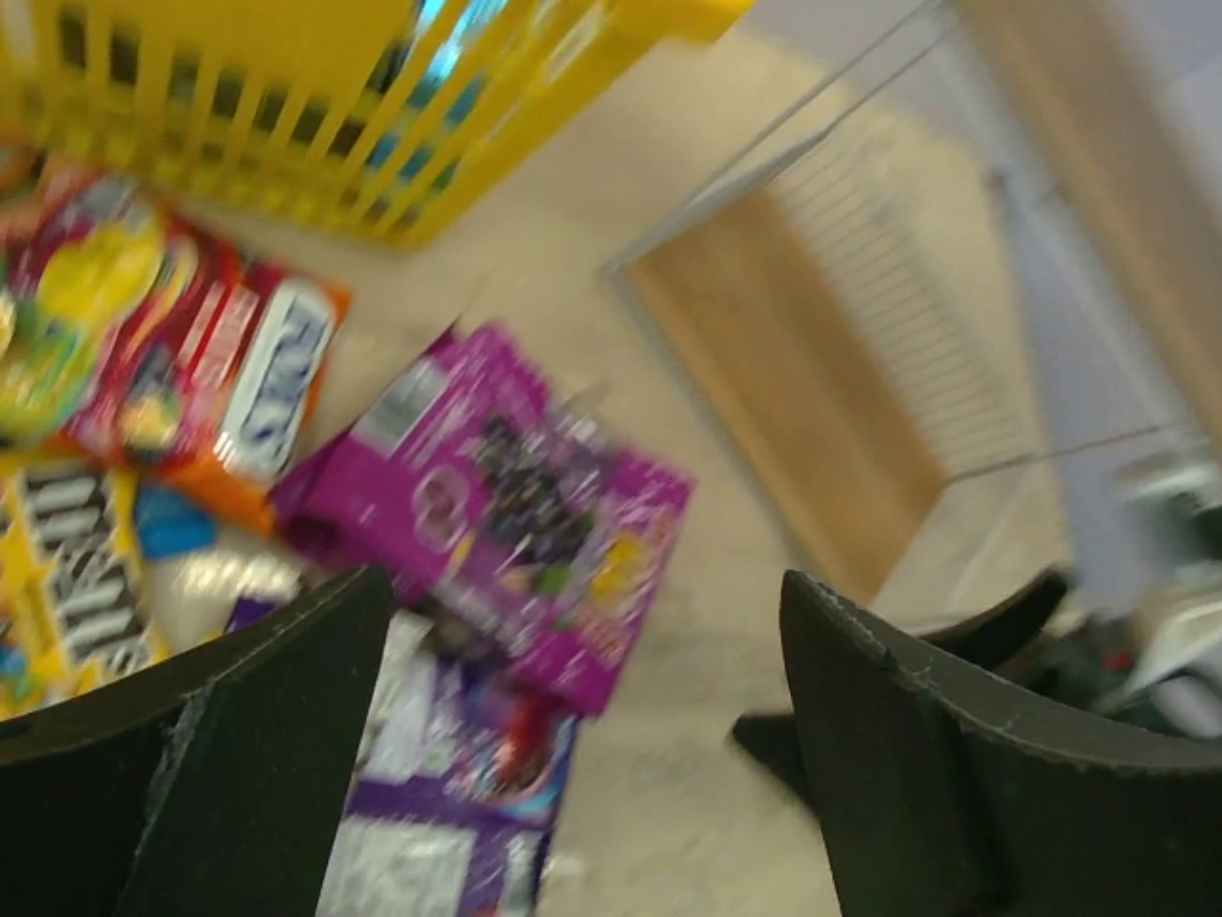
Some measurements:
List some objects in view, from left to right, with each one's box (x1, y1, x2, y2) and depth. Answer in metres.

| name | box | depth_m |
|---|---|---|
| yellow plastic basket | [0, 0, 750, 246] | 0.292 |
| yellow snack packet | [0, 451, 166, 718] | 0.266 |
| red snack packet | [0, 170, 349, 533] | 0.276 |
| purple snack packet | [273, 325, 693, 714] | 0.339 |
| purple snack packet | [317, 816, 548, 917] | 0.297 |
| purple snack packet | [349, 651, 579, 829] | 0.321 |
| white wire rack | [611, 6, 1069, 625] | 0.644 |

